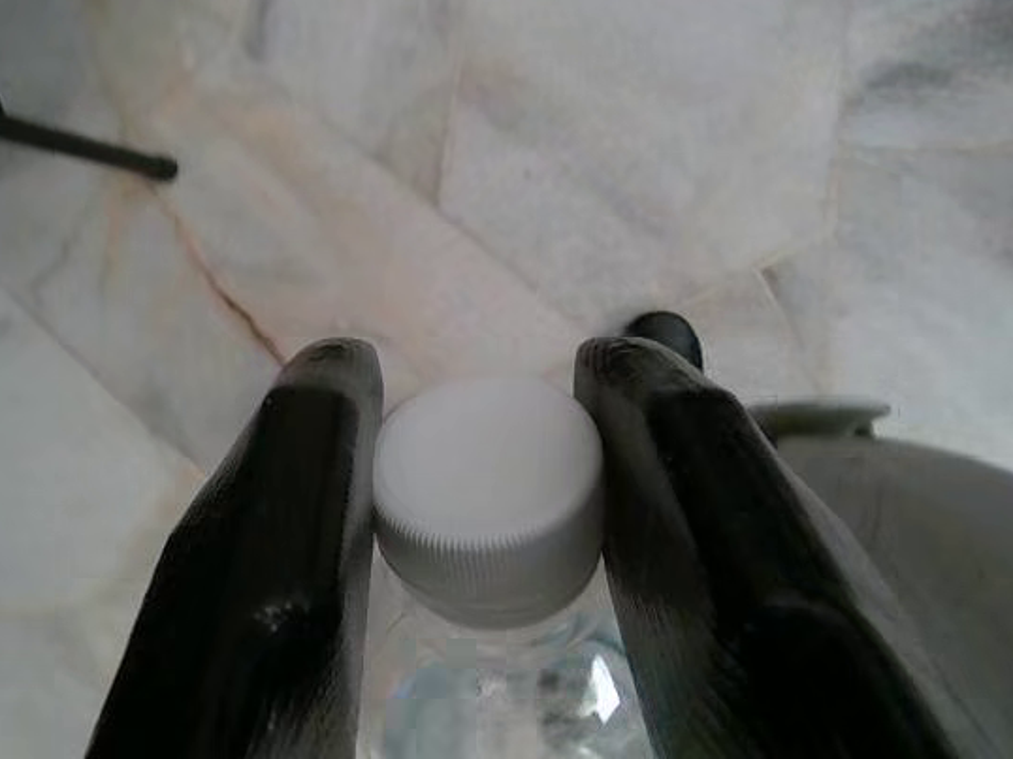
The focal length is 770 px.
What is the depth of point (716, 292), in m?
0.616
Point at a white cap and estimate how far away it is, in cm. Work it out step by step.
Pixel: (488, 486)
Edge pixels: (489, 377), (489, 629)
Size in pixels = 629 - 377 = 252 px
Actual size ≈ 3.0 cm
Depth = focal length × actual size / size in pixels = 770 × 3.0 / 252 = 9.2 cm
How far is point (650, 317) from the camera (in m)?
0.611
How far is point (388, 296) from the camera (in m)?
0.659
